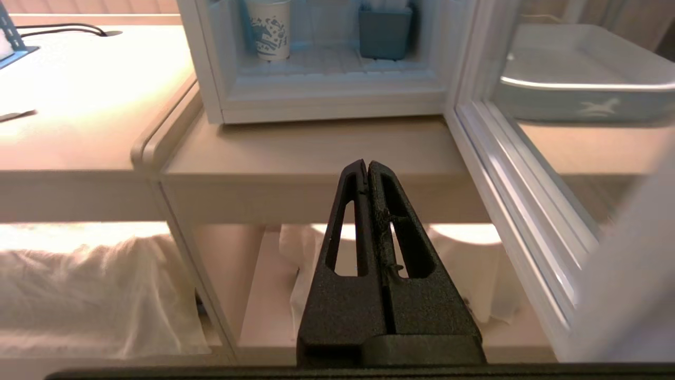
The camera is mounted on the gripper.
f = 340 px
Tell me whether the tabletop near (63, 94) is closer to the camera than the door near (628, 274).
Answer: no
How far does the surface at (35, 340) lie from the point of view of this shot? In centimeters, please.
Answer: 76.7 centimeters
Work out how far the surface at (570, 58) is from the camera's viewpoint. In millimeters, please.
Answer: 730 millimeters
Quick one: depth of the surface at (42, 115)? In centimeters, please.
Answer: 53.7 centimeters
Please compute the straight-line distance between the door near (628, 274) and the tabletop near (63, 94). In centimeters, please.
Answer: 79.4 centimeters
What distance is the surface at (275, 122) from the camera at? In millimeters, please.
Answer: 496 millimeters
